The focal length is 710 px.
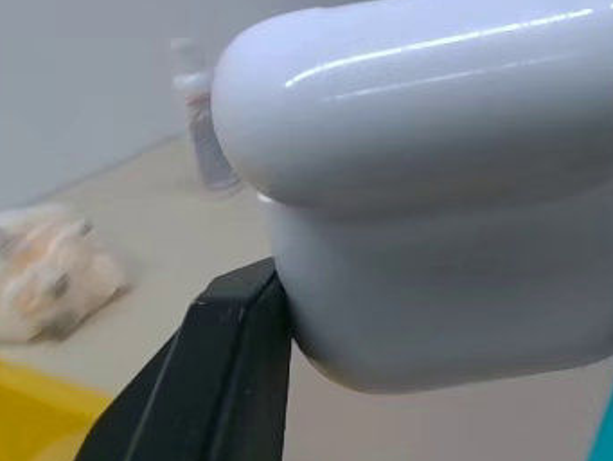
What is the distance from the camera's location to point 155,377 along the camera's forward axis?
0.233 ft

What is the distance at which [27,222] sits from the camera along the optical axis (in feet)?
1.478

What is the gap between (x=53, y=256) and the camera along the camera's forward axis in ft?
1.438

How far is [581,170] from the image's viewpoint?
0.071m

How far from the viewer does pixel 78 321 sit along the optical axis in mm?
442

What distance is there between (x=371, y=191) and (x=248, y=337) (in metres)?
0.020

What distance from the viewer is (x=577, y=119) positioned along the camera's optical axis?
6.6 cm

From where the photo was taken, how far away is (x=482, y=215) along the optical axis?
0.253 ft

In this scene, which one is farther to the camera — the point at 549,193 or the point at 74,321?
the point at 74,321

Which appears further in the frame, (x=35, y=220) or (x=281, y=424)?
(x=35, y=220)

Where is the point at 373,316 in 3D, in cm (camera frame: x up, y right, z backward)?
(-1.0, 0.8, -8.5)

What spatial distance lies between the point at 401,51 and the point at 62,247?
1.334 ft

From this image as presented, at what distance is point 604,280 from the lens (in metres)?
0.079

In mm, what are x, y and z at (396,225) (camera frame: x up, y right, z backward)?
(0, 10, -79)

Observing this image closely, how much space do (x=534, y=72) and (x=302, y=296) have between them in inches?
1.50

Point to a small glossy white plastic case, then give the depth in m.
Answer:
[459,177], 0.071 m
